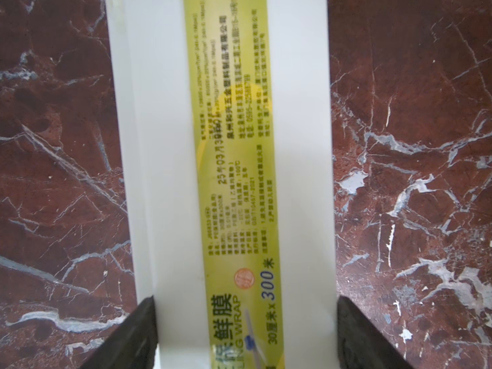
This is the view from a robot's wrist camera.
Query: From the tips of the fingers, how far forward along the approach axis is the yellow-green label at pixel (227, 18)?
Result: 1.3 inches
Query: How far do I need to slide sideways to line up with the yellow-green label?
Result: 0.3 inches left
Query: Give the up/down error between the gripper's forward axis and the yellow-green label, measured in the wrist camera view.
Result: 4.0 inches up
